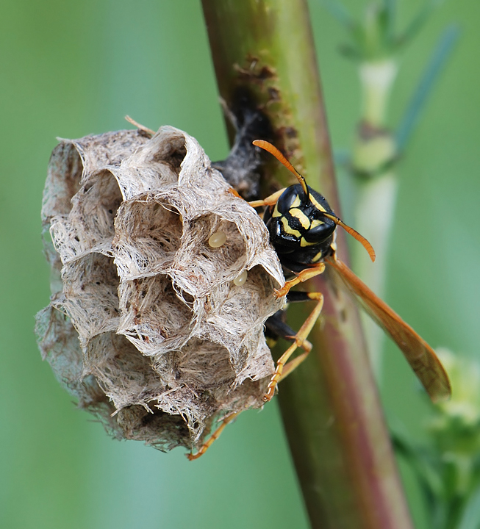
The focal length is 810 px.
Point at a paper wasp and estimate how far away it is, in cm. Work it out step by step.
Position in the image: (308, 261)
Edges: (253, 142), (431, 400)
Apparent size = sqrt((431 - 253)^2 + (400 - 142)^2) = 313 px
Real size: about 1.8 cm
Depth = focal length * real size / apparent size = 810 * 1.8 / 313 = 4.7 cm
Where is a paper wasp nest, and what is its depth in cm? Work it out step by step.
Position in the image: (153, 287)
Edges: (120, 131), (189, 446)
Apparent size = sqrt((189 - 120)^2 + (446 - 131)^2) = 322 px
Real size: about 1.8 cm
Depth = focal length * real size / apparent size = 810 * 1.8 / 322 = 4.5 cm
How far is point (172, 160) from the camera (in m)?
0.049
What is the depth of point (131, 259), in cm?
4.4
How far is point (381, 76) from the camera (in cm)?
6.8
